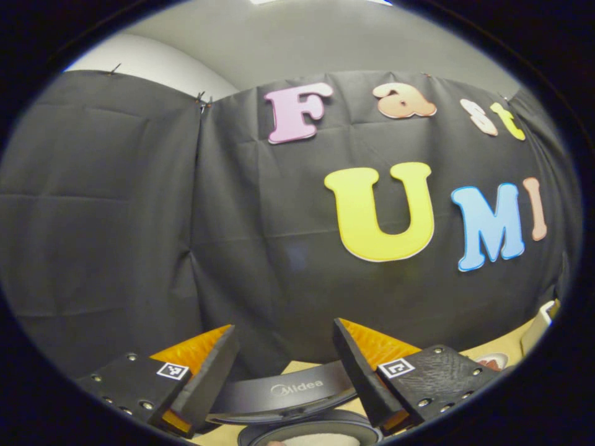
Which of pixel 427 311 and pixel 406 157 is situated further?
pixel 406 157

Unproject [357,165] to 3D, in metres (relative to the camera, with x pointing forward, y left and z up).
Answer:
(0.644, -0.211, 0.230)

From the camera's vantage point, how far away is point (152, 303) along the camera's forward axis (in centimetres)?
45.0

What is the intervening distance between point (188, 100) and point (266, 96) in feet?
1.513

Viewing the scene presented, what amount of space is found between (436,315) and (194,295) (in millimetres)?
873

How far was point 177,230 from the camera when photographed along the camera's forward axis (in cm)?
62.8

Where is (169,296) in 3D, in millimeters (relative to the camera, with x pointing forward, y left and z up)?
(513, 421, -277)

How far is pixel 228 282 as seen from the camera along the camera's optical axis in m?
0.640

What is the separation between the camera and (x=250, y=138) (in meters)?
0.754

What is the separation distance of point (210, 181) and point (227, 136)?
26.7 cm

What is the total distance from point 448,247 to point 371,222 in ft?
0.986

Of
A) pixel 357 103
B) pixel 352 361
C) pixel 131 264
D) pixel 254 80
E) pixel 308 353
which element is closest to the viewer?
pixel 352 361

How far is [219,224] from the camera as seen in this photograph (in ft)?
2.236

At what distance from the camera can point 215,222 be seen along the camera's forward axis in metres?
0.685

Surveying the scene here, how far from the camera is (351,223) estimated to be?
1.990 ft

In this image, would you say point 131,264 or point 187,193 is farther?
point 187,193

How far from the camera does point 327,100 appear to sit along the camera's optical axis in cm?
73.4
